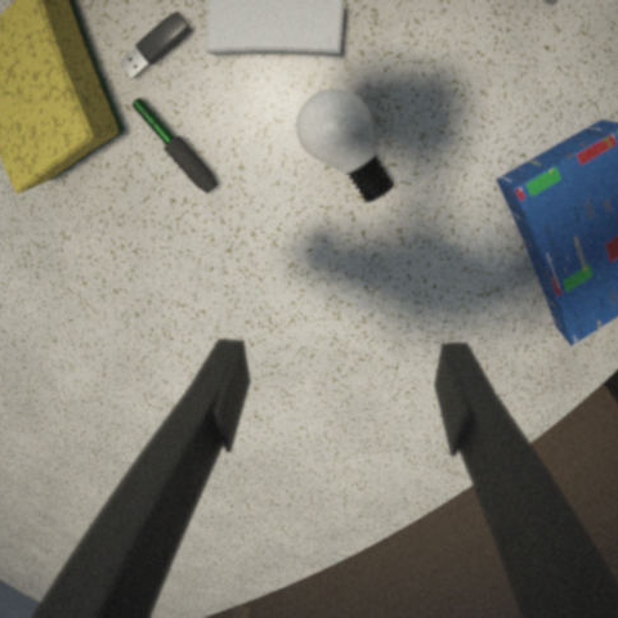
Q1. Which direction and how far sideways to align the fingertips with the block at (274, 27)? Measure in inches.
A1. 1.2 to the left

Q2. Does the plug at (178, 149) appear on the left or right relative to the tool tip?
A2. left

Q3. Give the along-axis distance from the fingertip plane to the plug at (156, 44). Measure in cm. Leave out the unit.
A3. 11.4

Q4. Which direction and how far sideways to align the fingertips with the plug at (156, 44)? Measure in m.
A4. 0.089 to the left

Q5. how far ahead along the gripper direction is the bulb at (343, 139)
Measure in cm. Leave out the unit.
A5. 9.1

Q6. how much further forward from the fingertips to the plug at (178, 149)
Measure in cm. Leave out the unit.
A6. 11.0

